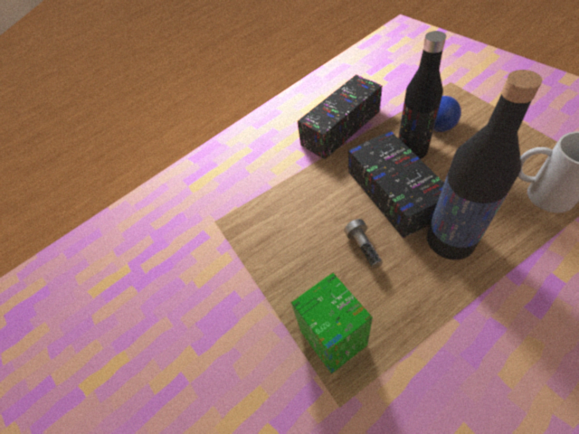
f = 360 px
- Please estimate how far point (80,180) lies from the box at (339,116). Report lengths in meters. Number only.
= 1.457
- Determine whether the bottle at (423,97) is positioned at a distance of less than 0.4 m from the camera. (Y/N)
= N
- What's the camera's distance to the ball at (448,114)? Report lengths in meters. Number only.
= 0.680
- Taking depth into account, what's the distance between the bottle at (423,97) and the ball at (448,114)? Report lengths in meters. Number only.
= 0.126
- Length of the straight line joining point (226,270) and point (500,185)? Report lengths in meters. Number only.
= 0.424
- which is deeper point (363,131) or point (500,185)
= point (363,131)
